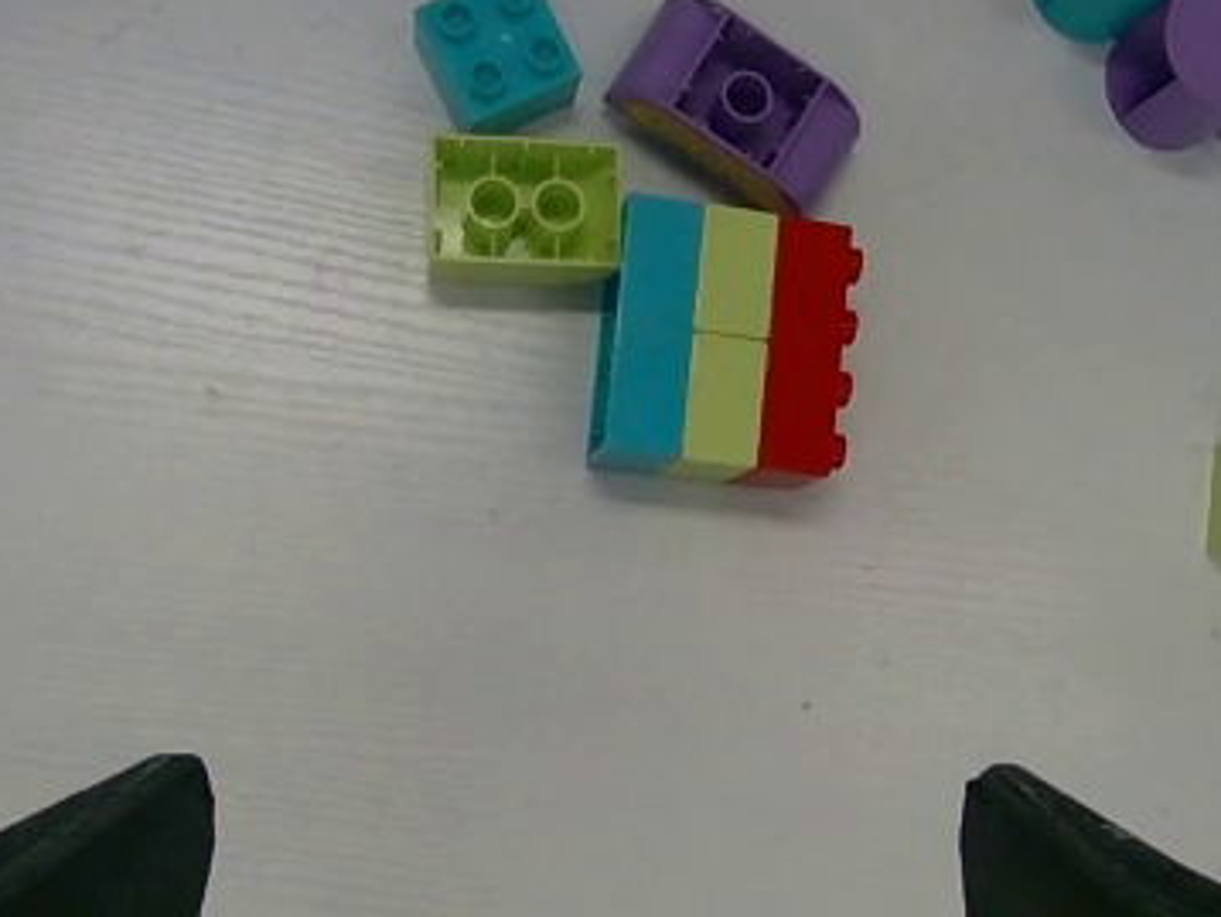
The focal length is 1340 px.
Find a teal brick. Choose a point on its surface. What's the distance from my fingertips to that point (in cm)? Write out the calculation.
Where the fingertips would meet: pixel (574, 789), depth ≈ 14.9 cm
Teal brick: pixel (503, 46), depth ≈ 32.7 cm
Ahead = object depth - fingertip depth = 32.7 - 14.9 = 17.8 cm
Right of the fingertips ≈ -2.4 cm
Down from the fingertips ≈ -16.3 cm
Total distance = sqrt(ahead^2 + right^2 + down^2) = sqrt(17.8^2 + (-2.4)^2 + (-16.3)^2) = 24.3 cm
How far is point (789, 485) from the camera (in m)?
0.34
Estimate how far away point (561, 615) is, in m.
0.35
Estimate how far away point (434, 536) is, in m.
0.34
